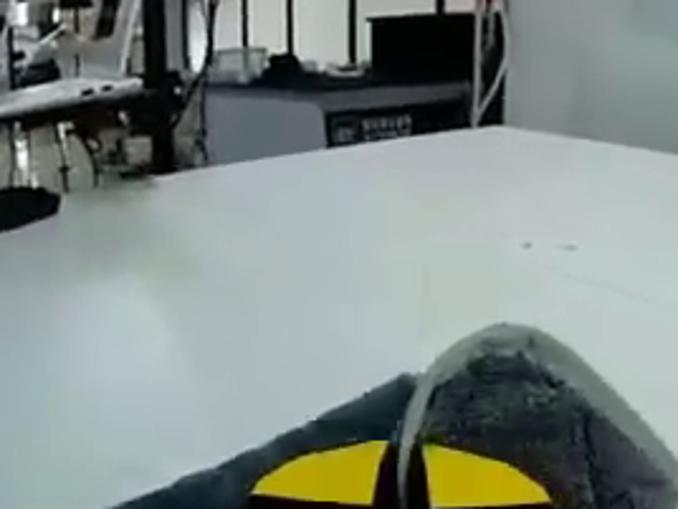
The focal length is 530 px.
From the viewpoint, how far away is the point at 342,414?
21.3 cm

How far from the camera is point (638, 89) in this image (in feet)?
3.136

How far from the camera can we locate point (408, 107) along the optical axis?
98.96 inches

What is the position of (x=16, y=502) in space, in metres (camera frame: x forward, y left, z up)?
(0.171, 0.131, -0.103)

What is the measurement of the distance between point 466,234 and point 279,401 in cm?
26.4

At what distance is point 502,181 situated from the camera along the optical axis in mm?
634

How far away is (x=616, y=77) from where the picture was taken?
0.993 metres

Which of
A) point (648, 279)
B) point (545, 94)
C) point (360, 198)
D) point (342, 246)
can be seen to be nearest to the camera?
point (648, 279)

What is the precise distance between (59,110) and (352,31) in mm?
4147

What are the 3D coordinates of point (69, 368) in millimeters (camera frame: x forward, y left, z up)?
(266, 150, -65)

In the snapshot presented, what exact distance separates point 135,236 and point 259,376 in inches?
10.25

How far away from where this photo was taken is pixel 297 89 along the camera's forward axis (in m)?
2.338

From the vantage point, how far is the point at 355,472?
99 millimetres

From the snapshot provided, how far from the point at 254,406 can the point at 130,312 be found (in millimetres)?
134

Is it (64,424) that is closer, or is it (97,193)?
(64,424)

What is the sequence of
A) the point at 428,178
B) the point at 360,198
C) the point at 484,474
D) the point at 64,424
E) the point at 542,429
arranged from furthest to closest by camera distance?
the point at 428,178 → the point at 360,198 → the point at 64,424 → the point at 542,429 → the point at 484,474

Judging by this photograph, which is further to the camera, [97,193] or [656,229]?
[97,193]

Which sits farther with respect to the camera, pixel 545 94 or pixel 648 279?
pixel 545 94

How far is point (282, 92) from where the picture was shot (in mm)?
2362

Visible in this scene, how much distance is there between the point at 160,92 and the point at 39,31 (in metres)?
5.636

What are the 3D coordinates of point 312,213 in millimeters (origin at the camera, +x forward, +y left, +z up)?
(520, 26, 39)

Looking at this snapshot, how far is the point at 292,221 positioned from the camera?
19.74 inches

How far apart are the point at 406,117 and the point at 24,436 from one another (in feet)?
8.112
